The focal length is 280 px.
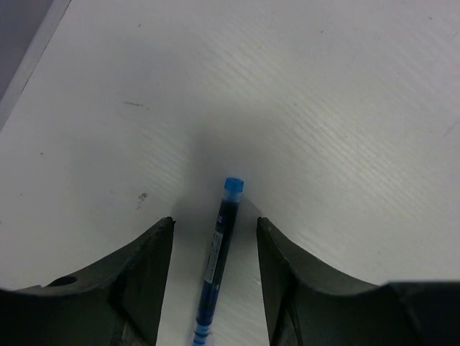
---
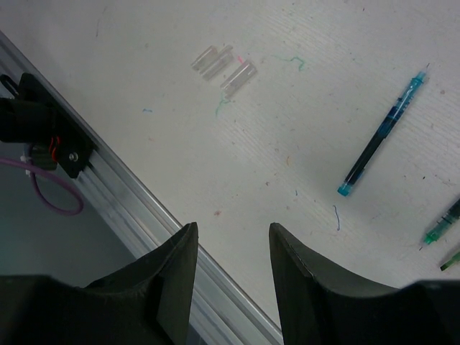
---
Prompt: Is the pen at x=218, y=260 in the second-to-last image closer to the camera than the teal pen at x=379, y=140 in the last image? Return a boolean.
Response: True

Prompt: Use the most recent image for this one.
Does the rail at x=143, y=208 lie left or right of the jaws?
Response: Left

